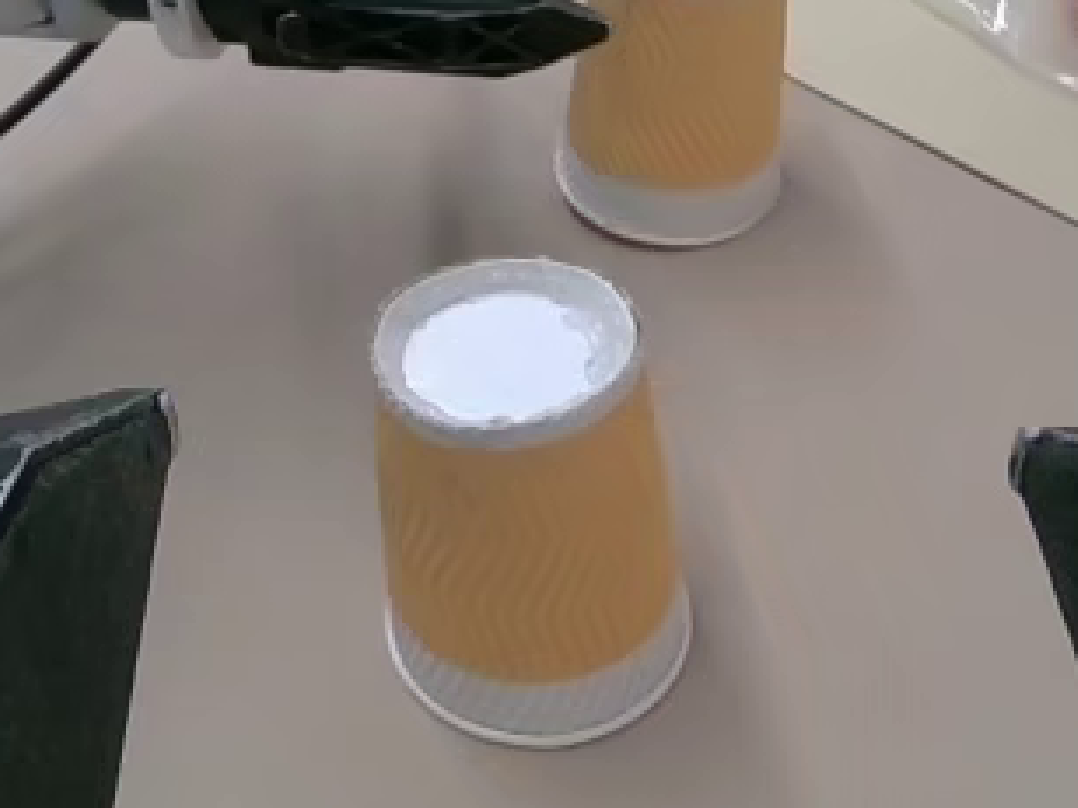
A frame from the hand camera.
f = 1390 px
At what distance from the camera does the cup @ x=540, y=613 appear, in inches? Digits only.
10.7
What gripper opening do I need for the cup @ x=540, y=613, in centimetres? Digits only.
5.8
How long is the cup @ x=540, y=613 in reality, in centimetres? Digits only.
10.4
